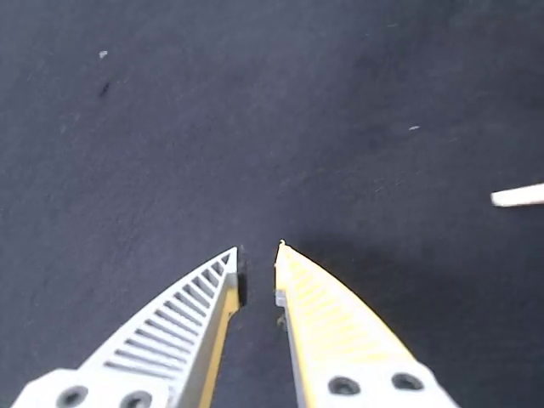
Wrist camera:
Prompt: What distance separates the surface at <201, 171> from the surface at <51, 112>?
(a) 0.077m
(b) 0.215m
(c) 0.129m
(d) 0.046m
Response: a

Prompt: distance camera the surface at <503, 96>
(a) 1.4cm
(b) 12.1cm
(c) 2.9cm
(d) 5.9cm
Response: b

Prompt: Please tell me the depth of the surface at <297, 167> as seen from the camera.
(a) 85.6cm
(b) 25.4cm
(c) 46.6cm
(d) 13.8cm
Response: d

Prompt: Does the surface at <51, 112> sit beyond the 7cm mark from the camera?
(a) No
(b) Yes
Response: b

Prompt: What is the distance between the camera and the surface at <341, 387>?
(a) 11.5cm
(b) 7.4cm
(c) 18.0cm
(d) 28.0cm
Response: b

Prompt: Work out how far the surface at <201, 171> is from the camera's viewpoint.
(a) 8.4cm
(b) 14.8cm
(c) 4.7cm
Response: b

